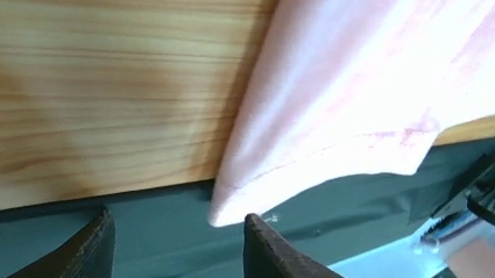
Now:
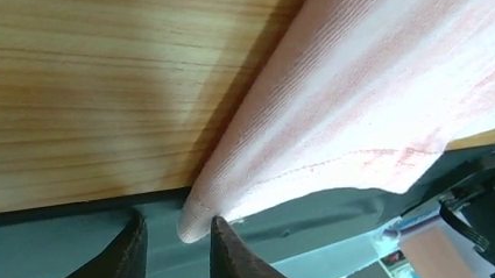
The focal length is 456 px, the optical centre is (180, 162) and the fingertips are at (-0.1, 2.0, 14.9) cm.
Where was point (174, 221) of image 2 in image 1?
[204, 213]
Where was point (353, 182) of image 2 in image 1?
[364, 167]
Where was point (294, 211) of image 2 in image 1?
[319, 207]
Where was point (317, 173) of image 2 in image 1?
[327, 158]
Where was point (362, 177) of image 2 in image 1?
[371, 161]
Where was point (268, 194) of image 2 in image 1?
[288, 183]
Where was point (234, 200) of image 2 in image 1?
[258, 185]
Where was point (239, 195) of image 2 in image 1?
[261, 180]
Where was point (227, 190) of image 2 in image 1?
[246, 168]
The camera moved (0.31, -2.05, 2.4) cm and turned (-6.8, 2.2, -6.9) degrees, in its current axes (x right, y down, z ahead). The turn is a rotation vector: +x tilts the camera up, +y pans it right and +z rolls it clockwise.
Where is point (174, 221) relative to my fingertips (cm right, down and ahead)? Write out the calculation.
Match in image 1: (204, 213)
Lens distortion: small
Corrected for the turn = (204, 213) rotated by (6.8, -2.2, 6.9) degrees = (183, 160)
Parallax in y = 160 - 221 = -61 px
Pixels from centre = 160 - 162 = -2 px
Depth = (focal length × move down - pixels from centre × move ahead) / parallax = (456 × (-2.05) - (-2) × 2.4) / (-61) = (-934.8 - (-4.8)) / (-61) = -930 / (-61) = 15.2 cm
Right of the camera = (x - centre x) × depth / focal length = (174 - 180) × 15.2 / 456 = -0.2 cm
Down from the camera = (y - centre y) × depth / focal length = (221 - 162) × 15.2 / 456 = 2.0 cm
Offset = (right, down, depth) - fingertips = (-0.2, 2.0, 15.2) - (-0.1, 2.0, 14.9) = (-0.1, 0.0, 0.3) cm
Between the fingers? yes
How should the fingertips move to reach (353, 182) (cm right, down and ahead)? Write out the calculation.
Match in image 1: (364, 167)
Lens distortion: small
Corrected for the turn = (364, 167) rotated by (6.8, -2.2, 6.9) degrees = (346, 134)
Parallax in y = 134 - 182 = -48 px
Pixels from centre = 134 - 162 = -28 px
Depth = (focal length × move down - pixels from centre × move ahead) / parallax = (456 × (-2.05) - (-28) × 2.4) / (-48) = (-934.8 - (-67.2)) / (-48) = -867.6 / (-48) = 18.1 cm
Right of the camera = (x - centre x) × depth / focal length = (353 - 180) × 18.1 / 456 = 6.9 cm
Down from the camera = (y - centre y) × depth / focal length = (182 - 162) × 18.1 / 456 = 0.8 cm
Offset = (right, down, depth) - fingertips = (6.9, 0.8, 18.1) - (-0.1, 2.0, 14.9) = (7.0, -1.2, 3.2) cm
Between the fingers? no
